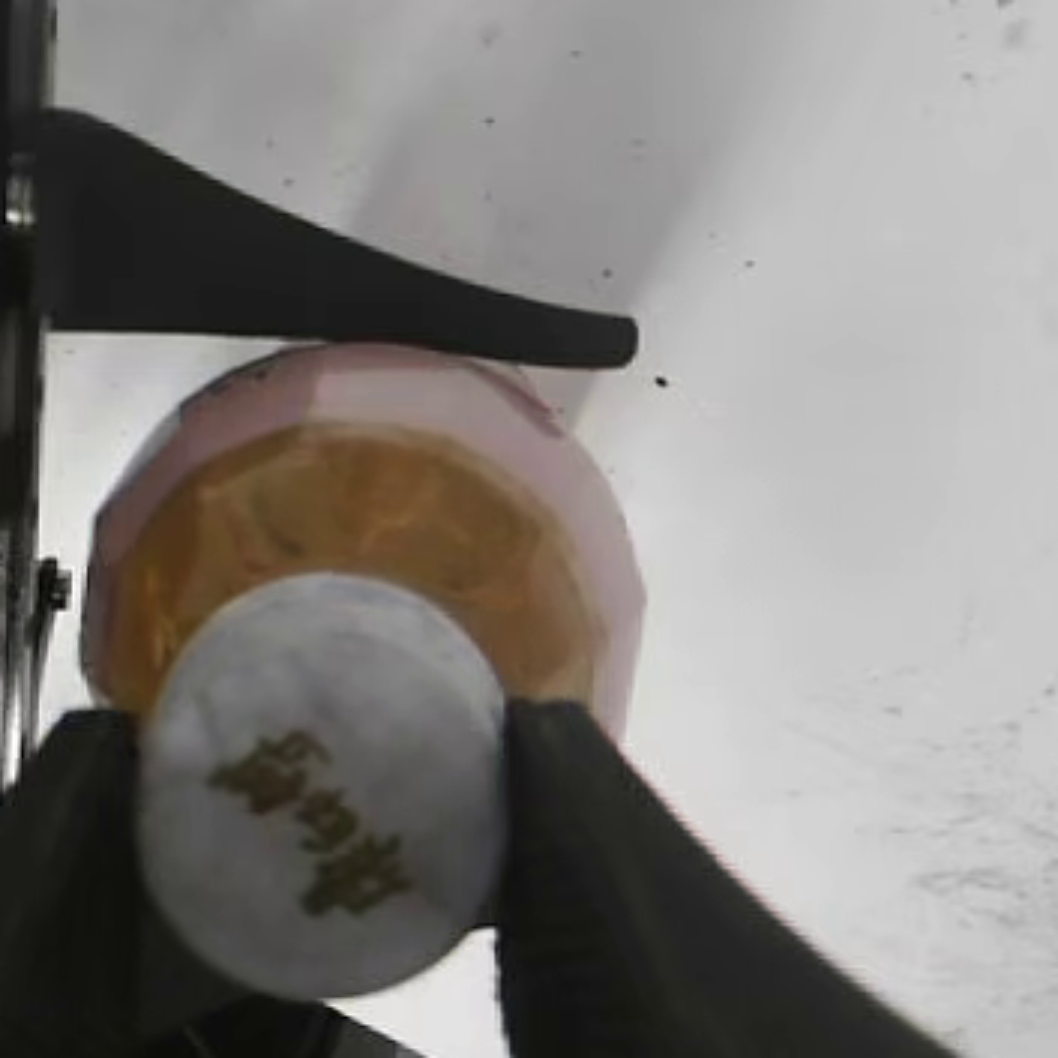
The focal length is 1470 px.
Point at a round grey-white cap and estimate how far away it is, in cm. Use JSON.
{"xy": [325, 786], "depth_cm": 10.6}
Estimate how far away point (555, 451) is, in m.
0.16
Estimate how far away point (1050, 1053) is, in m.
0.33
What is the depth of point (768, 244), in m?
0.30
